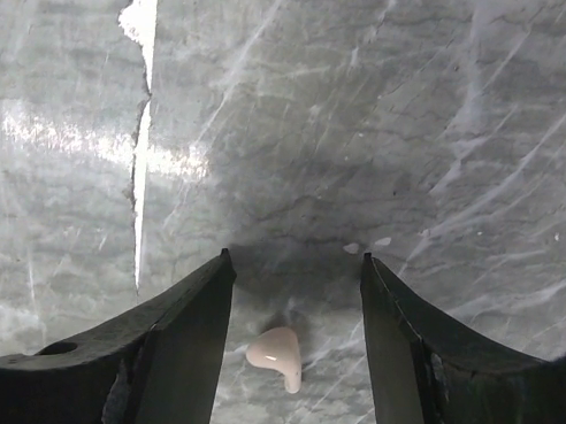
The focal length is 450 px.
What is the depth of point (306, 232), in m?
0.15
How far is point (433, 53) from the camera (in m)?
0.12
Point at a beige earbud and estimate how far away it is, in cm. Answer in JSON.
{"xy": [274, 351], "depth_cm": 15.7}
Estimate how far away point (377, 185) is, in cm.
13.9
